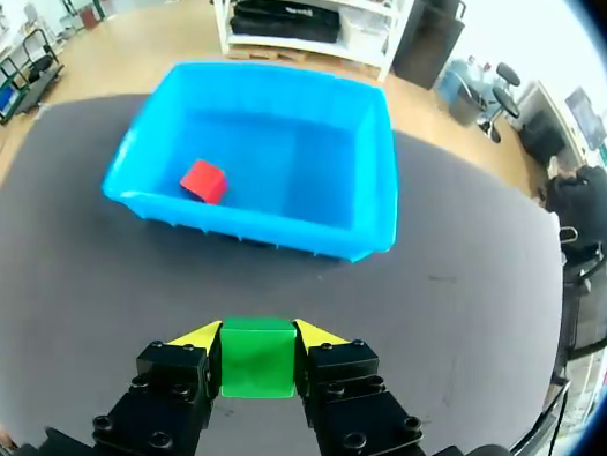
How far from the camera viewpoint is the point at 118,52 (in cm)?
130.5

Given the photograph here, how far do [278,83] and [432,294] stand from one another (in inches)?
10.61

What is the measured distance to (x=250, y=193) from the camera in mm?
235

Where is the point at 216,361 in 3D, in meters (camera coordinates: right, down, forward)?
(-0.034, 0.055, 0.084)

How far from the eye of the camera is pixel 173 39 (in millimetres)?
1384

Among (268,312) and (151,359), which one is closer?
(151,359)

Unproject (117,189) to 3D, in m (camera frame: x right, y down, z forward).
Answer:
(-0.148, -0.033, 0.153)

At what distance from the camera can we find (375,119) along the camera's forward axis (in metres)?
0.21

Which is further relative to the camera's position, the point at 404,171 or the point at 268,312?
the point at 404,171

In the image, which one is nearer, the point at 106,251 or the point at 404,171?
the point at 106,251

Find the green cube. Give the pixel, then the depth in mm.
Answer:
(257, 359), 93 mm

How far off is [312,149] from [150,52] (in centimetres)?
209.3

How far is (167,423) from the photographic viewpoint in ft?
0.14

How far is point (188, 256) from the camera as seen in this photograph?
8.20 inches

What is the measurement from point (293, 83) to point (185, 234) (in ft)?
0.61

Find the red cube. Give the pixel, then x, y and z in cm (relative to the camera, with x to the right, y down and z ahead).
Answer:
(204, 180), at (-8.6, -4.3, 20.0)

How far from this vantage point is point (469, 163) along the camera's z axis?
30.1cm

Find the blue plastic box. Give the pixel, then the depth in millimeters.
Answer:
(362,237), 161 millimeters

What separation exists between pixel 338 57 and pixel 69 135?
1.76 m

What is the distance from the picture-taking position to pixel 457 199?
0.27 metres
